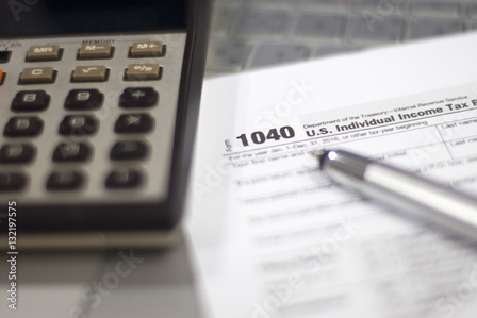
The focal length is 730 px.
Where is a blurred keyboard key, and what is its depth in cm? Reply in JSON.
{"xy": [279, 54], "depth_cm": 22.8}
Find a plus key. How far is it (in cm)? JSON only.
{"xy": [138, 98], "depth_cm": 18.9}
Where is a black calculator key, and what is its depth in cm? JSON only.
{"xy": [79, 126], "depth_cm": 18.5}
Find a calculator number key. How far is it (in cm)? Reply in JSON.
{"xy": [23, 127], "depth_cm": 18.6}
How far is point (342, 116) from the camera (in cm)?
19.9
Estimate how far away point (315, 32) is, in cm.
23.6
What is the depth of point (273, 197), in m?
0.181
